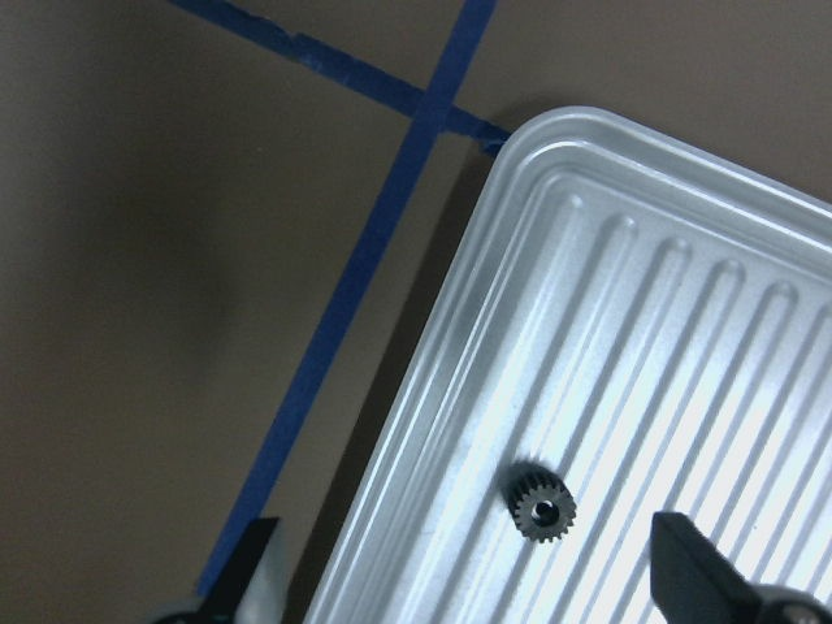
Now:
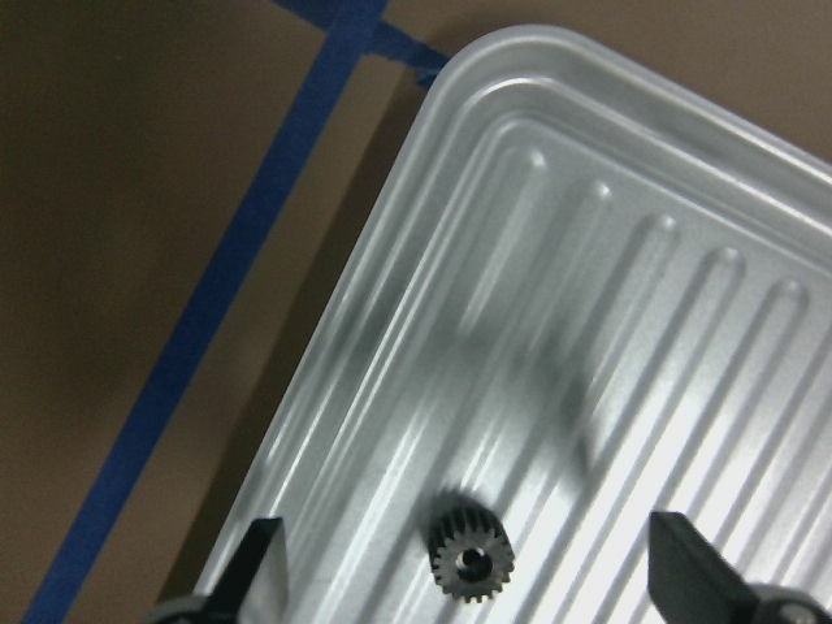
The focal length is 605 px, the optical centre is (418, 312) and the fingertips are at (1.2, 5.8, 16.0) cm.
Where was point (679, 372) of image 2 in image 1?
[697, 359]
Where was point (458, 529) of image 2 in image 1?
[532, 487]
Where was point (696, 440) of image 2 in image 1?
[713, 411]
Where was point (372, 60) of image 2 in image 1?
[447, 136]
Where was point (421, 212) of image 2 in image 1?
[490, 248]
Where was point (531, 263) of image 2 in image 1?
[576, 282]
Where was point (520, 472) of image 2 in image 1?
[576, 443]
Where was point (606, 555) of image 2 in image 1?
[647, 505]
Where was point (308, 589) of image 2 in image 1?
[418, 540]
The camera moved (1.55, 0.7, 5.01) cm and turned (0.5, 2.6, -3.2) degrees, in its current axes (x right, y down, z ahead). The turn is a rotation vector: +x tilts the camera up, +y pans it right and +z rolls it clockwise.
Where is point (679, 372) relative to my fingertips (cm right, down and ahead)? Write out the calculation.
In image 1: (697, 359)
Lens distortion: small
Without the rotation = (697, 359) rotated by (-0.5, -2.6, 3.2) degrees = (661, 378)
Shift in x = 661 - 679 = -18 px
Pixels from centre = 661 - 418 = 243 px
Depth = (focal length * move right - pixels from centre * move ahead) / shift = (605 * 1.55 - 243 * 5.01) / (-18) = (937.75 - 1217.43) / (-18) = -279.68 / (-18) = 15.5 cm
Right of the camera = (x - centre x) * depth / focal length = (679 - 418) * 15.5 / 605 = 6.7 cm
Down from the camera = (y - centre y) * depth / focal length = (372 - 312) * 15.5 / 605 = 1.5 cm
Offset = (right, down, depth) - fingertips = (6.7, 1.5, 15.5) - (1.2, 5.8, 16.0) = (5.5, -4.3, -0.5) cm
Between the fingers? no
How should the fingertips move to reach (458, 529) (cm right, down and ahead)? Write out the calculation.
In image 1: (532, 487)
Lens distortion: small
Without the rotation = (532, 487) rotated by (-0.5, -2.6, 3.2) degrees = (494, 497)
Shift in x = 494 - 458 = 36 px
Pixels from centre = 494 - 418 = 76 px
Depth = (focal length * move right - pixels from centre * move ahead) / shift = (605 * 1.55 - 76 * 5.01) / 36 = (937.75 - 380.76) / 36 = 556.99 / 36 = 15.5 cm
Right of the camera = (x - centre x) * depth / focal length = (458 - 418) * 15.5 / 605 = 1.0 cm
Down from the camera = (y - centre y) * depth / focal length = (529 - 312) * 15.5 / 605 = 5.6 cm
Offset = (right, down, depth) - fingertips = (1.0, 5.6, 15.5) - (1.2, 5.8, 16.0) = (-0.2, -0.2, -0.5) cm
Between the fingers? yes
